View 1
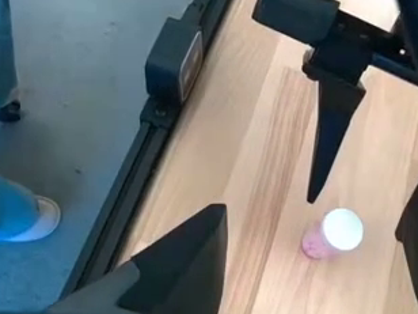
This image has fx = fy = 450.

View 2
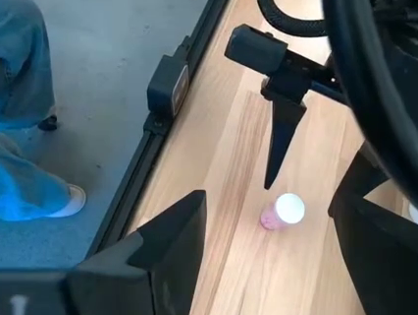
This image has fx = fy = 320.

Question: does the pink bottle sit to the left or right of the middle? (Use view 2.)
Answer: right

